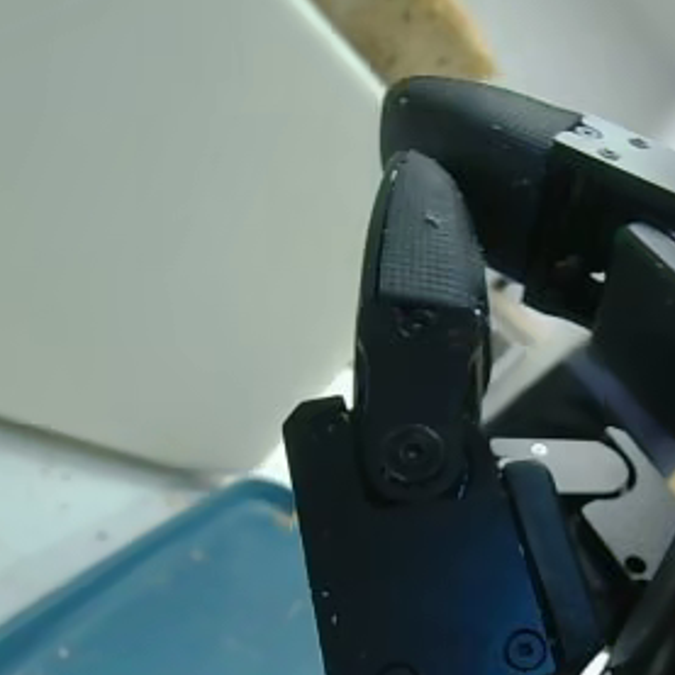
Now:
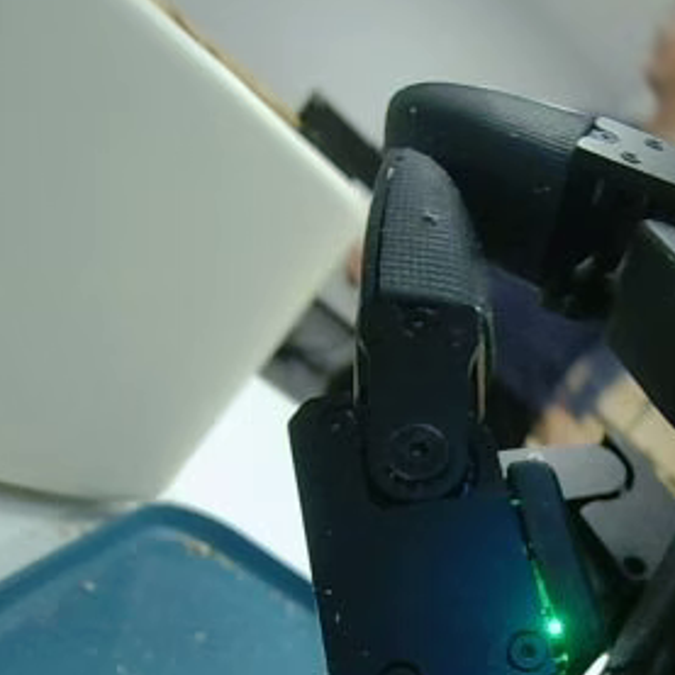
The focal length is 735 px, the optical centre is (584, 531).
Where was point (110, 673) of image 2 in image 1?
[218, 643]
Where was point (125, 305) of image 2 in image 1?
[246, 289]
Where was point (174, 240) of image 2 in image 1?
[297, 228]
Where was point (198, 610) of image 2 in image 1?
[290, 586]
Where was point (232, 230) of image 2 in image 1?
[350, 221]
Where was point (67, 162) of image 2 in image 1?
[211, 149]
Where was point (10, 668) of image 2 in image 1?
[132, 633]
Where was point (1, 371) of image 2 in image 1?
[129, 346]
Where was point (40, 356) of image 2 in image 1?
[165, 334]
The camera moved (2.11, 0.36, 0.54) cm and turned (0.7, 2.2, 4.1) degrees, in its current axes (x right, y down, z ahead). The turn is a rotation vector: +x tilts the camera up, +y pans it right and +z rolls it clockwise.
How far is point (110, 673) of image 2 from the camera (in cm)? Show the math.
Match in image 1: (218, 643)
Lens distortion: small
Corrected for the turn = (218, 643) rotated by (-0.7, -2.2, -4.1) degrees = (191, 682)
Disparity in x = 191 − 110 = 81 px
Pixels from centre = 191 − 584 = -393 px
Depth = (focal length × move right − pixels from centre × move ahead) / disparity = (735 × 2.11 − (-393) × 0.54) / 81 = (1550.85 − (-212.22)) / 81 = 1763.07 / 81 = 21.8 cm
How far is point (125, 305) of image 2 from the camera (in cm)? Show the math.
Match in image 1: (246, 289)
Lens distortion: small
Corrected for the turn = (246, 289) rotated by (-0.7, -2.2, -4.1) degrees = (196, 321)
Disparity in x = 196 − 125 = 71 px
Pixels from centre = 196 − 584 = -388 px
Depth = (focal length × move right − pixels from centre × move ahead) / disparity = (735 × 2.11 − (-388) × 0.54) / 71 = (1550.85 − (-209.52)) / 71 = 1760.37 / 71 = 24.8 cm
